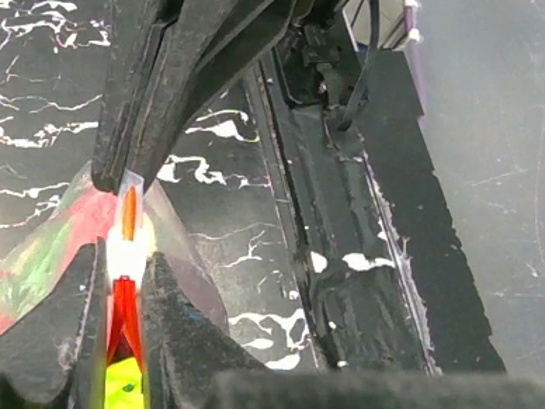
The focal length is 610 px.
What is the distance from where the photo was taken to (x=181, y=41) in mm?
144

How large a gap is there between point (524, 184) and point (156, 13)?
457mm

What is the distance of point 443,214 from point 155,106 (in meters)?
0.386

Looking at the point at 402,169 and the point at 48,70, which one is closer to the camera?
the point at 48,70

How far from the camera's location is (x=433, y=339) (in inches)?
18.07

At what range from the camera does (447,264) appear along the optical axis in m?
0.486

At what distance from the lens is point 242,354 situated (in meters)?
0.085

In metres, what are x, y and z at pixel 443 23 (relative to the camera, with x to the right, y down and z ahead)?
(0.148, -0.163, 0.584)

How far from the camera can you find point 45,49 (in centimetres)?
45.3

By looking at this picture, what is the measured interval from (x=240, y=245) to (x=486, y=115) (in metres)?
0.251

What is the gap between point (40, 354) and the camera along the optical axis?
7.9cm

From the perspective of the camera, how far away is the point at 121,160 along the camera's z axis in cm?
15.5

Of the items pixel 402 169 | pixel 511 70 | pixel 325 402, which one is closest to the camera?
pixel 325 402

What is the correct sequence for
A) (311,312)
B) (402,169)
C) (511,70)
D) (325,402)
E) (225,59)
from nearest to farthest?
(325,402) < (225,59) < (311,312) < (402,169) < (511,70)

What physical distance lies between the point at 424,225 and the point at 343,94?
0.392 feet

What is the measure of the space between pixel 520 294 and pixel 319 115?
0.197 metres

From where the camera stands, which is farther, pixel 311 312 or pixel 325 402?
pixel 311 312

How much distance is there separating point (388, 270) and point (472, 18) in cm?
26.7

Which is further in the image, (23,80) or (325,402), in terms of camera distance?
(23,80)

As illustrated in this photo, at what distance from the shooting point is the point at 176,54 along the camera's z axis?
145 millimetres

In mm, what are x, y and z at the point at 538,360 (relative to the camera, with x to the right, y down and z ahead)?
(183, 110, 482)

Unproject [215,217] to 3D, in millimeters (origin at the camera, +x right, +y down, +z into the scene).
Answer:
(-43, 9, 445)

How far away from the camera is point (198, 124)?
46.9cm
